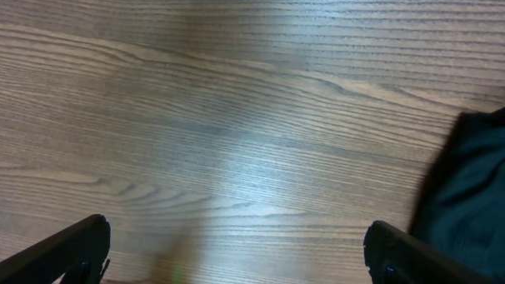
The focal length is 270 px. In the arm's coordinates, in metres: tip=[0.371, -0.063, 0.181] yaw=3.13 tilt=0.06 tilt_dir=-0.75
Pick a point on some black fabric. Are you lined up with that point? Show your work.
Black fabric: at (459, 217)
Where the gripper would land: (247, 91)
Offset right in the picture ≈ 0.222 m
Offset up in the picture ≈ -0.120 m
Picture right, in the arm's axes = (cos(yaw), sin(yaw)) = (cos(3.13), sin(3.13)) = (-1.000, 0.012)
Picture up, in the arm's axes = (-sin(yaw), cos(yaw)) = (-0.012, -1.000)
Move = offset right × picture right + offset up × picture up = 0.222 × (-1.000, 0.012) + (-0.120) × (-0.012, -1.000) = (-0.221, 0.123) m
Goal = tip + move = (0.371, -0.063) + (-0.221, 0.123) = (0.150, 0.060) m
Length of the move = √((-0.221)² + 0.123²) = 0.253 m
Lined up (within 0.02 m)? 0.253 ≥ 0.02, so no
